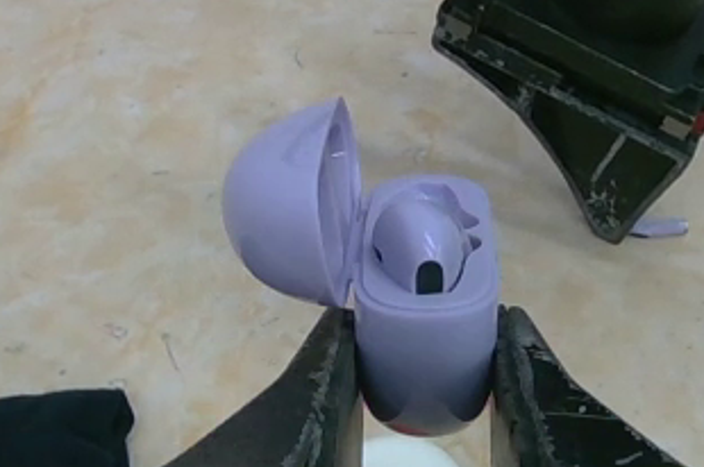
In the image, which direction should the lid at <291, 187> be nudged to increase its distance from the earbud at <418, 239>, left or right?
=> left
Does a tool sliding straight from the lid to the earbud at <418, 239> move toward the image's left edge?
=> no
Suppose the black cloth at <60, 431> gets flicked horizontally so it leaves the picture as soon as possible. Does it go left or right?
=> left
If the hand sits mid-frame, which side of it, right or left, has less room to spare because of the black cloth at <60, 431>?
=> left
